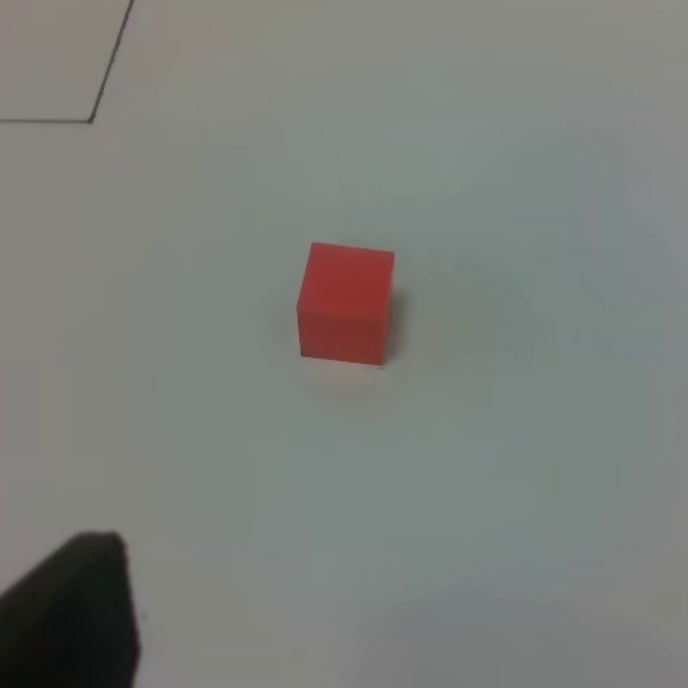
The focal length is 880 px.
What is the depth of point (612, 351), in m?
0.429
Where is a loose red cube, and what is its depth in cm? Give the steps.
Pixel: (346, 304)
Opposite edges: (338, 361), (351, 247)
Size in pixels = √((351 − 338)² + (361 − 247)²) = 115 px
Actual size ≈ 5.4 cm
Depth = focal length × actual size ÷ size in pixels = 880 × 5.4 ÷ 115 = 41.3 cm
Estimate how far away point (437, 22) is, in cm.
59.4
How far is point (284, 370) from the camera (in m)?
0.415
